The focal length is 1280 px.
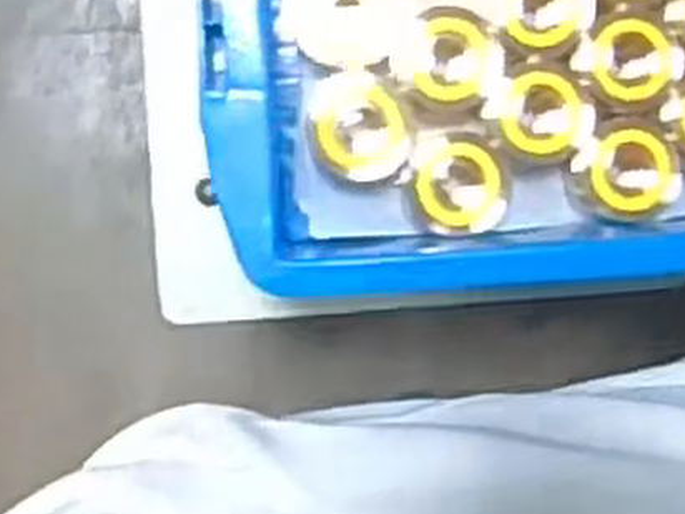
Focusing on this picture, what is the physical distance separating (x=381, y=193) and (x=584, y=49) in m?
0.100

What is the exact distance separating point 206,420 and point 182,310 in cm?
9.7

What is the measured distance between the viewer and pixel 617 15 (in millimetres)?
498

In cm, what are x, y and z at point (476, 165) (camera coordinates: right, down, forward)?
(5.2, -3.6, 49.7)

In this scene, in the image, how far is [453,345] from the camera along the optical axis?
98.3cm

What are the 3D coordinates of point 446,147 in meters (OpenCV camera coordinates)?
(0.041, -0.043, 0.499)

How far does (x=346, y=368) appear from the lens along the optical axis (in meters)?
0.967

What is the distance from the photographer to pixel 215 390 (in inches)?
37.63

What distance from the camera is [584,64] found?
501mm

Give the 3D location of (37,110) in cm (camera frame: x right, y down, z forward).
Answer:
(-22.4, -10.9, 97.5)

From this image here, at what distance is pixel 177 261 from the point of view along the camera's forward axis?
561 mm

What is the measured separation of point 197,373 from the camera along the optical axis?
95.4cm

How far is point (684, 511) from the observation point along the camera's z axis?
0.411 meters

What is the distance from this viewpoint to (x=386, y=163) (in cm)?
50.3

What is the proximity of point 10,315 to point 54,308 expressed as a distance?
0.032 m
